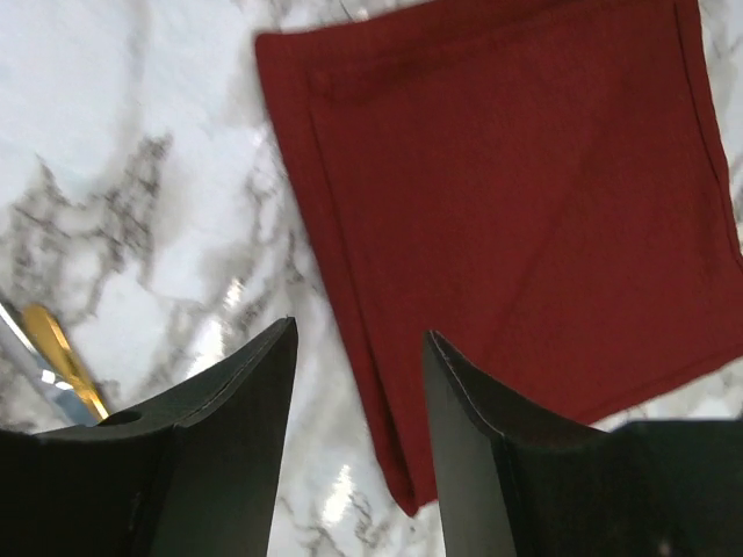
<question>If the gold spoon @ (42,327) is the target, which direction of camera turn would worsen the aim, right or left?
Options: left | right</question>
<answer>right</answer>
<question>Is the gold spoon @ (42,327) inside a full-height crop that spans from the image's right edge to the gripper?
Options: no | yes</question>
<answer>no</answer>
